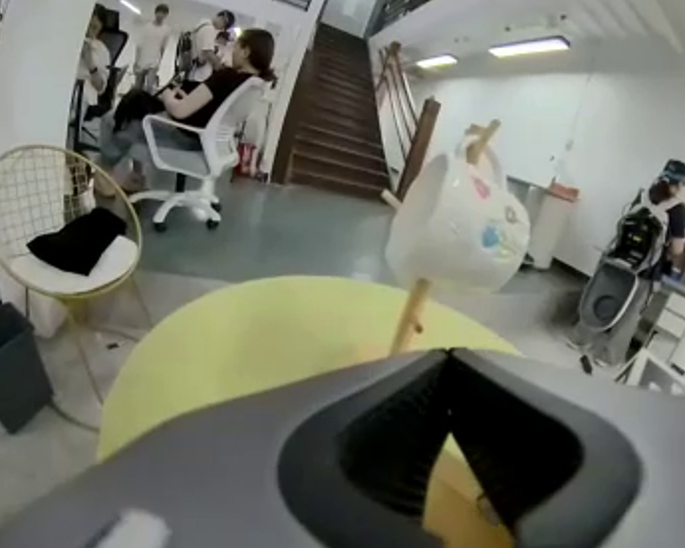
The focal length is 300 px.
[request] Which of pixel (457, 112) and pixel (382, 221) is at the front, depth-wise?
A. pixel (382, 221)
B. pixel (457, 112)
[reply] A.
[request] Pixel (441, 209) is how far from the camera?
A. 0.5 m
B. 0.3 m
C. 0.1 m
D. 0.2 m
[reply] D.
[request] From the camera's point of view, is pixel (545, 300) or pixel (344, 292) farther away?
A. pixel (344, 292)
B. pixel (545, 300)
[reply] B.
[request] How do pixel (247, 20) and pixel (310, 24) compare, which is closer to the camera?
A. pixel (247, 20)
B. pixel (310, 24)
[reply] B.
[request] Checking: how far is pixel (310, 24) from pixel (382, 221)?
A. 4.1 m
B. 1.5 m
C. 2.1 m
D. 2.9 m
[reply] C.
[request] Please determine how far apart pixel (457, 112) and pixel (441, 209) are.
A. 4.9 m
B. 10.0 m
C. 20.7 m
[reply] A.
